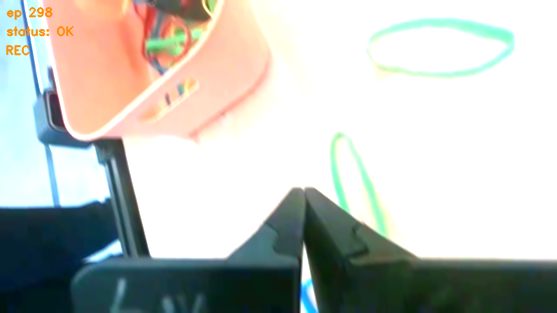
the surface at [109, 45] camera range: 26.1 cm
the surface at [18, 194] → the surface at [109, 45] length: 246.7 cm
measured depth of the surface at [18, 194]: 200.8 cm
